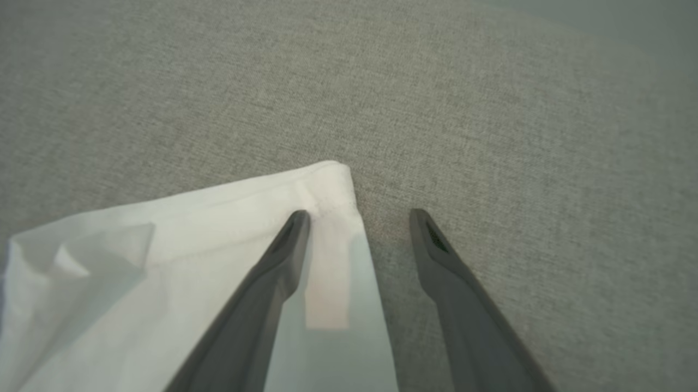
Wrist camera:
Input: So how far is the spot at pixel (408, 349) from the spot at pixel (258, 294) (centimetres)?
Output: The distance is about 5.5 centimeters.
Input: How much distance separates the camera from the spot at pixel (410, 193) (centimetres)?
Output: Estimated at 10.7 centimeters.
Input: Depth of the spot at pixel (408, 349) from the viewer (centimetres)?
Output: 9.1 centimeters from the camera.
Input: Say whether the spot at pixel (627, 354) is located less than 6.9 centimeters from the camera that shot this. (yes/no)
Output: no
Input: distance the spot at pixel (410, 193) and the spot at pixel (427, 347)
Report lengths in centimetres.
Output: They're about 5.5 centimeters apart.
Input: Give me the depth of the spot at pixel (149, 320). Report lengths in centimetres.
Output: Maybe 9.2 centimeters.
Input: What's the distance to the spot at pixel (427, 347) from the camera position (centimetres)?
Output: 9.1 centimeters, roughly.
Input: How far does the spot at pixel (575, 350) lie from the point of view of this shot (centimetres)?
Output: It's roughly 9.1 centimeters from the lens.
